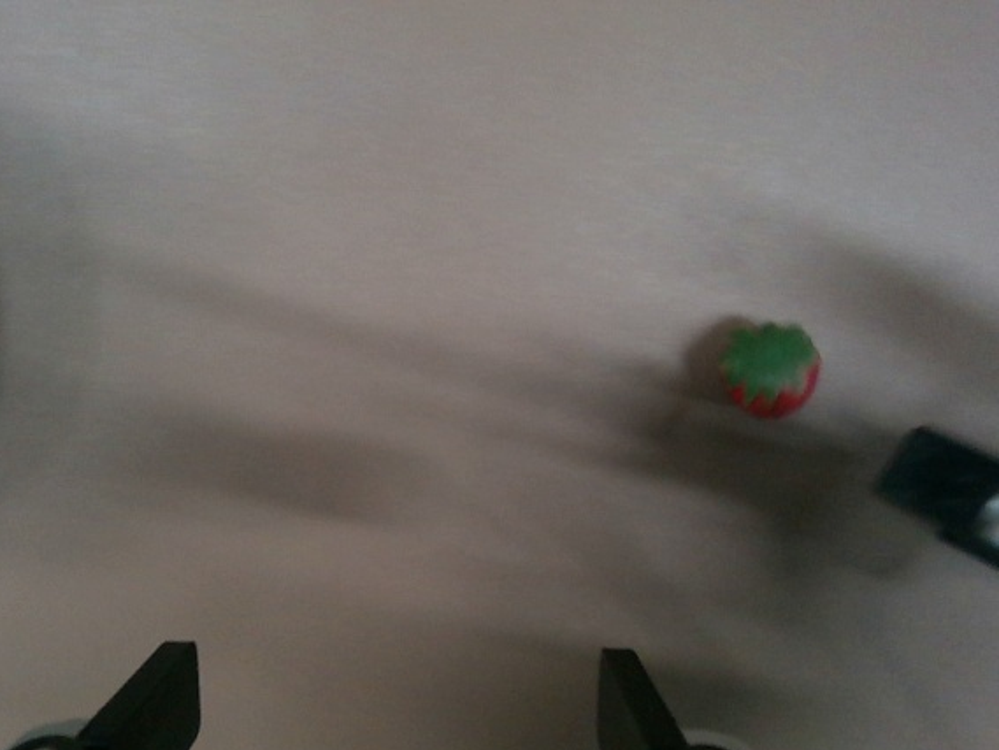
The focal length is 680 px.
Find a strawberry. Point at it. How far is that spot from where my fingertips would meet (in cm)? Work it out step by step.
Where the fingertips would meet: pixel (400, 686), depth ≈ 16.4 cm
Strawberry: pixel (771, 360), depth ≈ 22.9 cm
Forward = object depth − fingertip depth = 22.9 − 16.4 = 6.5 cm
Right of the fingertips ≈ 12.2 cm
Down from the fingertips ≈ -8.5 cm
Straight-line distance = √(forward² + right² + down²) = √(6.5² + 12.2² + (-8.5)²) = 16.2 cm
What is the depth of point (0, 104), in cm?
20.6
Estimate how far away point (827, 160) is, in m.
0.221
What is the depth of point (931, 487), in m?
0.224
